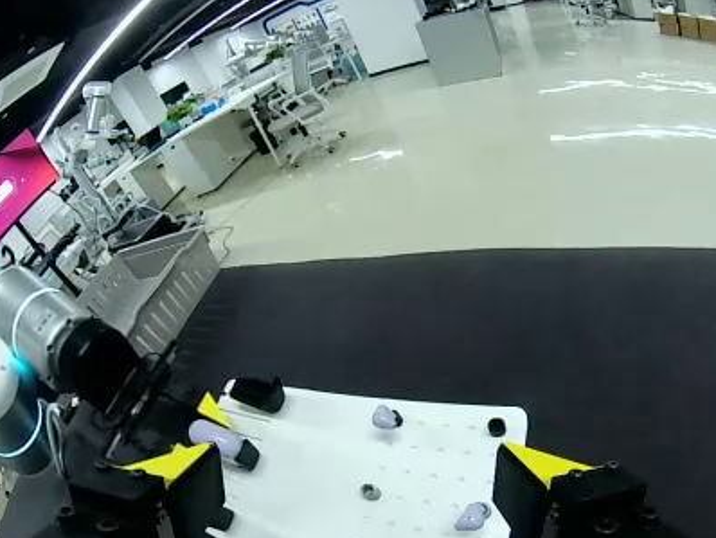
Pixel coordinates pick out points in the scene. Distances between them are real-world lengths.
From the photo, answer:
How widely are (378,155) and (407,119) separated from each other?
0.65m

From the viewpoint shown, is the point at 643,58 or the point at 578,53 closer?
the point at 643,58

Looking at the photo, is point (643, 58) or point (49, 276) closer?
point (49, 276)

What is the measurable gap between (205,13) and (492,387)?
6.90 m

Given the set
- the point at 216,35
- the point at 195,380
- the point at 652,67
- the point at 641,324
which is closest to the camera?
the point at 641,324

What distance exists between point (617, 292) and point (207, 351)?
45.7 centimetres

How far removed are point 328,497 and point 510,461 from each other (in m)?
0.20

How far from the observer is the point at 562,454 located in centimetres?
20.5

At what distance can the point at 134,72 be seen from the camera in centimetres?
475.2

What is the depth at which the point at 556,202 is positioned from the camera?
5.138ft

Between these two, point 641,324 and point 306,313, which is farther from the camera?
point 306,313

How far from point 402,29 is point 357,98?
1197mm

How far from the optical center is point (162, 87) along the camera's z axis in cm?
522.6

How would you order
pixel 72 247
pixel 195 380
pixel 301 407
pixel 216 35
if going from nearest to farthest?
pixel 301 407 < pixel 195 380 < pixel 72 247 < pixel 216 35

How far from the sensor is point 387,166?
2.50 metres

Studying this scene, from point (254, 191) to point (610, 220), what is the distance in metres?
2.73

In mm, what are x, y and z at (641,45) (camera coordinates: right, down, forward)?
(3301, -2857, 3024)

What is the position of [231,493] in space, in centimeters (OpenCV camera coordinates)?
(-11.3, 19.1, 27.5)

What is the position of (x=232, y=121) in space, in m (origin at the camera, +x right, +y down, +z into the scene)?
(-1.362, -1.649, 3.817)

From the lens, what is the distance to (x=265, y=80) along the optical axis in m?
3.73

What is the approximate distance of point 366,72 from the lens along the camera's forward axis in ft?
16.24

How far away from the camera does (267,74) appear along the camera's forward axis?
4023 mm

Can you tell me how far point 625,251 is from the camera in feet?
1.00
